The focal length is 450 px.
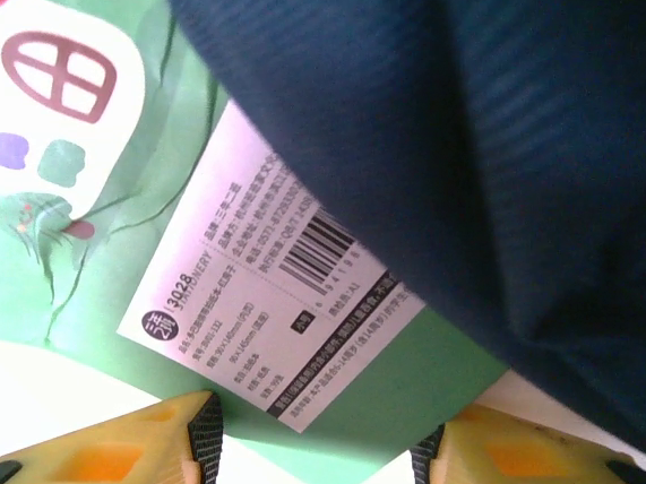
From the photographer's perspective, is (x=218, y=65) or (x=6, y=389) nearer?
(x=218, y=65)

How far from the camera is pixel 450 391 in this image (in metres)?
0.076

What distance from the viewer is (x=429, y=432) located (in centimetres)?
7.8

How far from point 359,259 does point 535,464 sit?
0.042 meters

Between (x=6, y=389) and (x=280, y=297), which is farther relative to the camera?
(x=6, y=389)

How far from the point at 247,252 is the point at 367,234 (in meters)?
0.021

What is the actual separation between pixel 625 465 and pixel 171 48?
0.087m

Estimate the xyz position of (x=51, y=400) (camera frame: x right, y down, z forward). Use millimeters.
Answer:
(-84, 49, 133)

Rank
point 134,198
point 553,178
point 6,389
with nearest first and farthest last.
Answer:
point 553,178, point 134,198, point 6,389

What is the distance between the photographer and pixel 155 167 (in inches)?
2.81

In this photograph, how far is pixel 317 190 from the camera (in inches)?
2.62

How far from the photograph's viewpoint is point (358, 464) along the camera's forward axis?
0.089m

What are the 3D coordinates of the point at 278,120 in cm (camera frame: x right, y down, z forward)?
(-0.6, -1.7, 6.2)

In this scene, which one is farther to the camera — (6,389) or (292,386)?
(6,389)

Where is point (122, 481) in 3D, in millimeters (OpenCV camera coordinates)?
(-27, 33, 59)

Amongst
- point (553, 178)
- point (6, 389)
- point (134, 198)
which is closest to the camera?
point (553, 178)

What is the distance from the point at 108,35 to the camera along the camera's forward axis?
63 millimetres

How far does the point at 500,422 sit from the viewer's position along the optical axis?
7.5 cm

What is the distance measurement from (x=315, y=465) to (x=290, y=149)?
0.067 metres

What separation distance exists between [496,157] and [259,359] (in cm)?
5.4

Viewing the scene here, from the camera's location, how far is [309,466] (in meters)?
0.093

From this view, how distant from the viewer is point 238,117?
65mm

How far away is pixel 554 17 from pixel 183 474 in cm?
8.2
